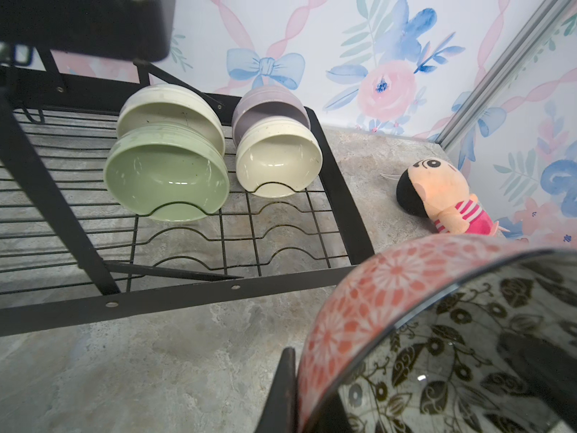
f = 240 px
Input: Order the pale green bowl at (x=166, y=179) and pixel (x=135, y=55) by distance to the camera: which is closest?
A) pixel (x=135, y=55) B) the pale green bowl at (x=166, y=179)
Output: A
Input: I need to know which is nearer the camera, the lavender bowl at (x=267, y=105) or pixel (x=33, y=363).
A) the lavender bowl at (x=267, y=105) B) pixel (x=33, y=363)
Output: B
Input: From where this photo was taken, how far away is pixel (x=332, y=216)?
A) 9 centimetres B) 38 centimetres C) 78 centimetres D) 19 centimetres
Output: B
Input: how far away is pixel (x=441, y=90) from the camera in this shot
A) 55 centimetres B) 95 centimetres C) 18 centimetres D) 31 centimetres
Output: A
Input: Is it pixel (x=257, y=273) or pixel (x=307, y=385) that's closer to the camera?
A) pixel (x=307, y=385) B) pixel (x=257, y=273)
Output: A
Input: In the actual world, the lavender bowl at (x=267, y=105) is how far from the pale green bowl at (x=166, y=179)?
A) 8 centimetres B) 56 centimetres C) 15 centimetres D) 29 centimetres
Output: C
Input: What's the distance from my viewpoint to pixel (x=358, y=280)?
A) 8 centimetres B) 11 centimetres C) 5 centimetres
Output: A
